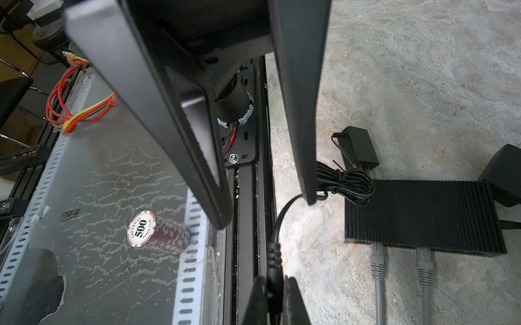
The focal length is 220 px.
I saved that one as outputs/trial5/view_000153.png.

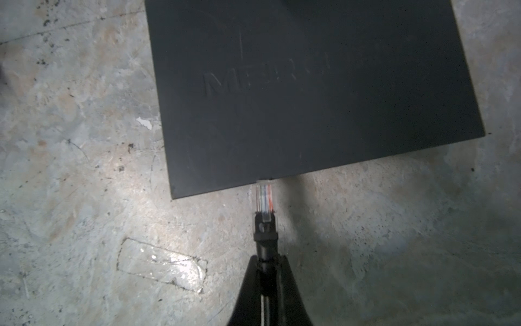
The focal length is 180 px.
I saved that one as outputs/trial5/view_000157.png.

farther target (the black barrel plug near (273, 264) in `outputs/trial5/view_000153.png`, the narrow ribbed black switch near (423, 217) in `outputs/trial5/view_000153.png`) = the narrow ribbed black switch
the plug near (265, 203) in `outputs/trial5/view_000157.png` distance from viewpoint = 0.09 metres
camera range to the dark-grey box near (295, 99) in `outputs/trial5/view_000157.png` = 0.09 metres
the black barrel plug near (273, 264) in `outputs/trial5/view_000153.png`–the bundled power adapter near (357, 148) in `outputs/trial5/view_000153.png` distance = 0.21 metres
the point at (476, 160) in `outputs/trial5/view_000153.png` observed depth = 0.25 metres
